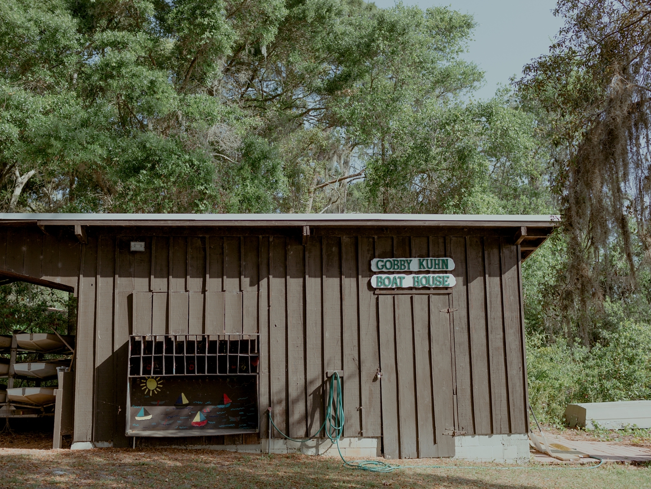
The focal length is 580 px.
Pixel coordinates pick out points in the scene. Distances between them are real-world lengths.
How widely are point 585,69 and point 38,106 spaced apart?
40.0ft

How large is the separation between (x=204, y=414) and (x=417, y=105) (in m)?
15.2

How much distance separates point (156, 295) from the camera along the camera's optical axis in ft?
26.2

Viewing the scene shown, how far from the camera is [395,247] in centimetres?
839

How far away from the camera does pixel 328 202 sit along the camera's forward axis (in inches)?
942

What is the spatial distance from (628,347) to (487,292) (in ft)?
24.0

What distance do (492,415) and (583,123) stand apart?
4274 mm

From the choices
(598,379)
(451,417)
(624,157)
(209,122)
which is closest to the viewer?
(624,157)

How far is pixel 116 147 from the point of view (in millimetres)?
14724

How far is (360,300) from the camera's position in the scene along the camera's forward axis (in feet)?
27.0

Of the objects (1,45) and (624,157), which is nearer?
(624,157)

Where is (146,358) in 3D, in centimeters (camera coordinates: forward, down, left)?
(796, 155, 245)

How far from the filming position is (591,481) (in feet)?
22.9

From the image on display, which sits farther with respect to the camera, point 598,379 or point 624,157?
point 598,379

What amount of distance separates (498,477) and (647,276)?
10.6 metres

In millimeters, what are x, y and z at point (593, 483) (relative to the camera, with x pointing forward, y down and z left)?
(6881, 2812, -3153)

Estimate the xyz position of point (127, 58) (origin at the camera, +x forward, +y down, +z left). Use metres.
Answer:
(14.69, -4.69, 5.01)

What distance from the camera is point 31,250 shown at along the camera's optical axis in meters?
7.92

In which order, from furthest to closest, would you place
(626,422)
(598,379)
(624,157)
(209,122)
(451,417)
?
(209,122)
(598,379)
(626,422)
(451,417)
(624,157)

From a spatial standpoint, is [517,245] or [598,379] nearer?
[517,245]

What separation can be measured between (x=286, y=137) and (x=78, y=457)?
51.2 feet

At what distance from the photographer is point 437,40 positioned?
848 inches

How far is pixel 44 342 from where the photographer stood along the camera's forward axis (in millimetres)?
9059
